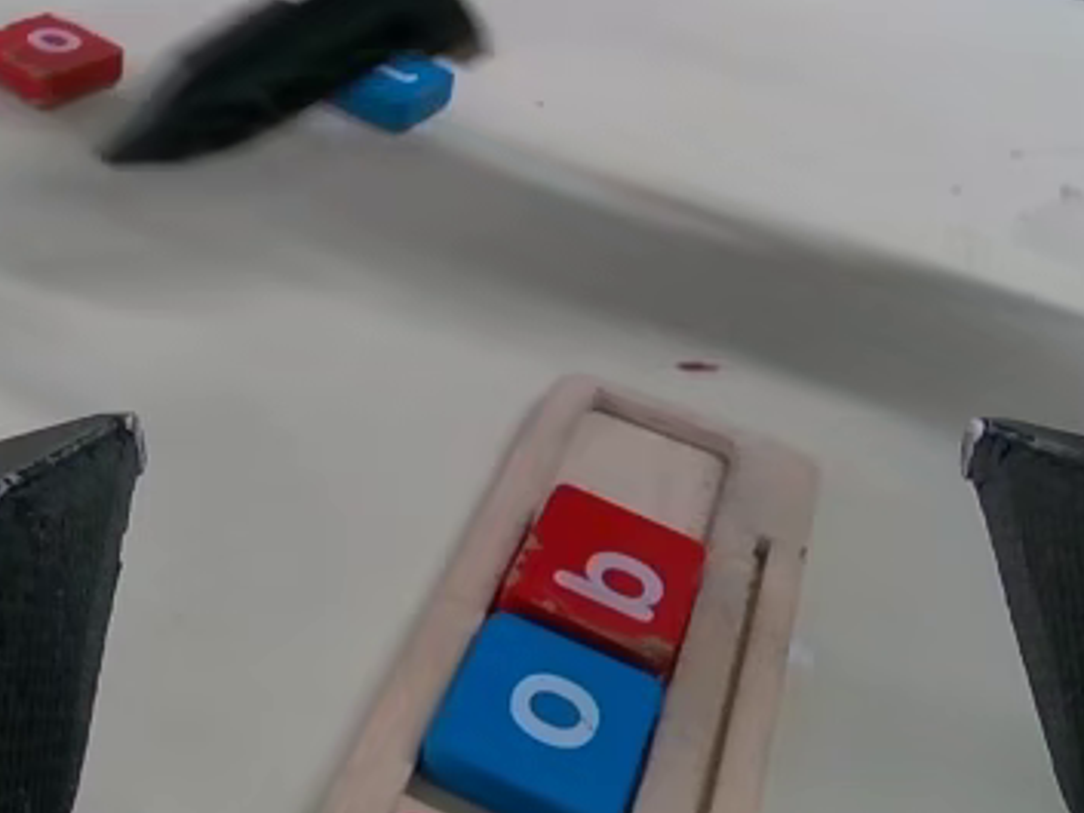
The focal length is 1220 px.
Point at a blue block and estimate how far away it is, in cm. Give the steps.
Pixel: (545, 722)
Edge pixels: (451, 687), (640, 775)
Size in the image = √((640 − 451)² + (775 − 687)²) = 208 px
Real size ≈ 3.3 cm
Distance from the camera = focal length × real size / size in the image = 1220 × 3.3 / 208 = 19.4 cm
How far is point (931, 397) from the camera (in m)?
0.308
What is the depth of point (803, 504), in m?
0.262
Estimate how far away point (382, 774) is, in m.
0.190
